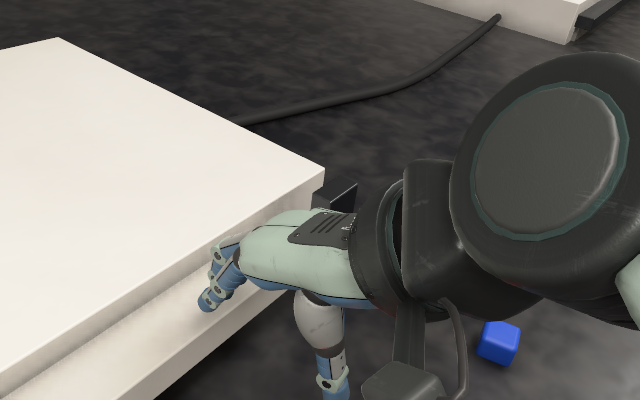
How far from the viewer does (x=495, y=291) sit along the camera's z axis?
0.217 m

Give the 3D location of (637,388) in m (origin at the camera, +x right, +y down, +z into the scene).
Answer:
(0.299, 0.177, 0.525)

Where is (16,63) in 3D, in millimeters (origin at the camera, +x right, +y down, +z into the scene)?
(-355, -160, 653)

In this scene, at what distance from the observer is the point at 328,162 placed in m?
0.798

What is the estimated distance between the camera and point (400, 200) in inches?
9.58

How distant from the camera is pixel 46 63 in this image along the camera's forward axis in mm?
661

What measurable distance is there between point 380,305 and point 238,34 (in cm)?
103.9

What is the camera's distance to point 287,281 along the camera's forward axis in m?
0.278

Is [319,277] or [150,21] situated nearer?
[319,277]

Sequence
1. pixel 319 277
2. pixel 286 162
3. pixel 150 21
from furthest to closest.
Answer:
pixel 150 21 → pixel 286 162 → pixel 319 277

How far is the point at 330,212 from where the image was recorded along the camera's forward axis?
0.303 meters

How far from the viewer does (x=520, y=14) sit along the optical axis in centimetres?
140.1

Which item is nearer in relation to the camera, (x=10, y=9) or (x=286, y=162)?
(x=286, y=162)

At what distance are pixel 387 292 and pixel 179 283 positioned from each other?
0.231m

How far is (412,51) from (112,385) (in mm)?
1030

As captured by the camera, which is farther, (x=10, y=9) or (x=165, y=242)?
(x=10, y=9)

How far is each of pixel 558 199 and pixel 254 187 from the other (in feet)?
1.186

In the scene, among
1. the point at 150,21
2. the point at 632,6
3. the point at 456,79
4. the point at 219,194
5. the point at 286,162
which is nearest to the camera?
the point at 219,194

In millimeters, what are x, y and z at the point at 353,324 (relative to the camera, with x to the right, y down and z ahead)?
(33, 123, 552)

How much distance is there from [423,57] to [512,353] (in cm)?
81.3

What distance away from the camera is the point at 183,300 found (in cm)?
40.6

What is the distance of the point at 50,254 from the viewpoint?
40.1cm

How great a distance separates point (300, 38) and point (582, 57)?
1.084 m
